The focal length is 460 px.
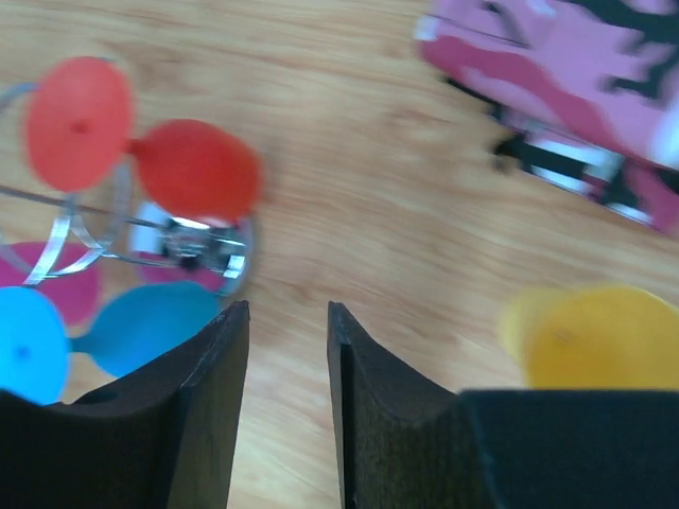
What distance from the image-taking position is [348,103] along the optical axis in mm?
455

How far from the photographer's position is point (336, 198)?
0.451 m

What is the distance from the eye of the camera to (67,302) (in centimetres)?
40.2

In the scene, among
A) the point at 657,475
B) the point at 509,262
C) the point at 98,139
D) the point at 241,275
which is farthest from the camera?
the point at 241,275

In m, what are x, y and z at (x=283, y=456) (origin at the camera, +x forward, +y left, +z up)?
(0.446, 0.055, -0.199)

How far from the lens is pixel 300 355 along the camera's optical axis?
0.449 meters

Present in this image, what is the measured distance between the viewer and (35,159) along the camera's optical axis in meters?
0.240

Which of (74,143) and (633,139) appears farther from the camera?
(633,139)

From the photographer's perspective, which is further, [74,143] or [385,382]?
[74,143]

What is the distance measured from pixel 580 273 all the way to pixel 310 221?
0.800ft

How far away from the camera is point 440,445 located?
0.038m

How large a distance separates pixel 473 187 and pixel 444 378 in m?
0.174

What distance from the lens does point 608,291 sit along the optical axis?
0.245 m

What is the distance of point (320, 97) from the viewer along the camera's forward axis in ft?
1.517

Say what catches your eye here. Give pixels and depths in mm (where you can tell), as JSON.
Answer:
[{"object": "yellow glass", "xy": [615, 339]}, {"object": "rack", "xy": [18, 211], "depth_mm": 550}]

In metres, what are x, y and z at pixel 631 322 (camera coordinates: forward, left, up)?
(0.240, -0.147, -0.034)

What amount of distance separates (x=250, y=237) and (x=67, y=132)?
230 millimetres

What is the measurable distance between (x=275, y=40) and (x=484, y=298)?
33.7 cm
